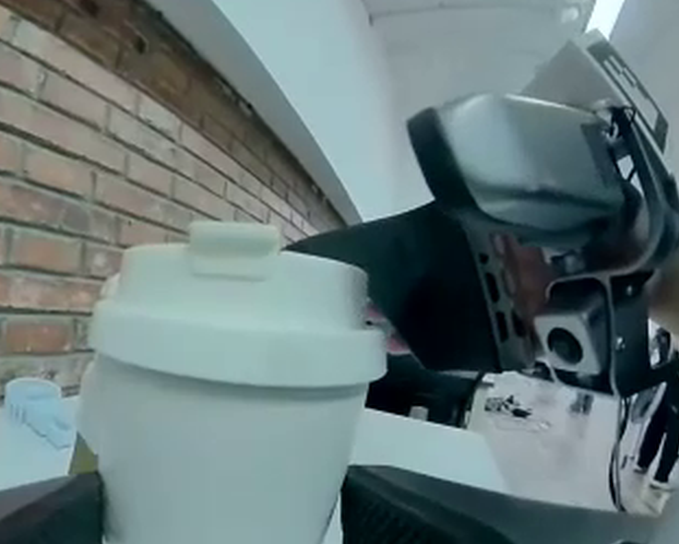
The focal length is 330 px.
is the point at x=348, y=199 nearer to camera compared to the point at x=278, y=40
No
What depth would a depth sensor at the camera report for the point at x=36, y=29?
Approx. 27 centimetres
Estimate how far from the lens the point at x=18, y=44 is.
Approx. 25 centimetres
